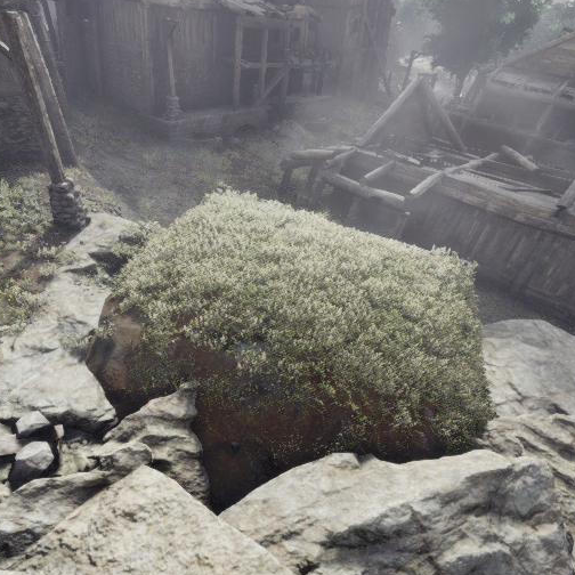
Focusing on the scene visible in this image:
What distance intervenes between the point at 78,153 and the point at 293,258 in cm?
1322

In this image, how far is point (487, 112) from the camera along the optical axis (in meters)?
31.3

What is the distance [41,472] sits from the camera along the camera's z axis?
5045mm

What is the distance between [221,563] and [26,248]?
28.8 ft

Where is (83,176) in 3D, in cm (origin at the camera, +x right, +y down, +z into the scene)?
(-857, -462, 1504)

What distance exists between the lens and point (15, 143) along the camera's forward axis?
531 inches

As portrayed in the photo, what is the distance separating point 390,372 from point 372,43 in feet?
125

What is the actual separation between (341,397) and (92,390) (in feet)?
15.4

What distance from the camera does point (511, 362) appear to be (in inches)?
444

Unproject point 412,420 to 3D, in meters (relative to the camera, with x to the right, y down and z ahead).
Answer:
(2.30, 2.50, 6.84)

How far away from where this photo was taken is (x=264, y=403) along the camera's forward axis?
6538 mm

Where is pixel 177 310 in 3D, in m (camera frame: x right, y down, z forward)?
(-2.37, 0.52, 7.62)

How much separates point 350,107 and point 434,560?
3709 cm

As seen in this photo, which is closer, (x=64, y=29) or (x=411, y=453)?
(x=411, y=453)

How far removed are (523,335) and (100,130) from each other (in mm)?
22218

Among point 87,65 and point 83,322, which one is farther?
point 87,65

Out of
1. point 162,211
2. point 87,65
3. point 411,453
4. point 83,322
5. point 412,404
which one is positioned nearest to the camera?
point 411,453

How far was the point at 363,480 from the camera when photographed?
574cm

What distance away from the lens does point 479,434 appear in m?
7.57

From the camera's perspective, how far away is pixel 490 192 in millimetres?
15969

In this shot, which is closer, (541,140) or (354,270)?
(354,270)

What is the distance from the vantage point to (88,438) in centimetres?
605

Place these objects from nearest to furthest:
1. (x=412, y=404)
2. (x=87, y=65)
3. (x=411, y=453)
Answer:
(x=411, y=453) → (x=412, y=404) → (x=87, y=65)
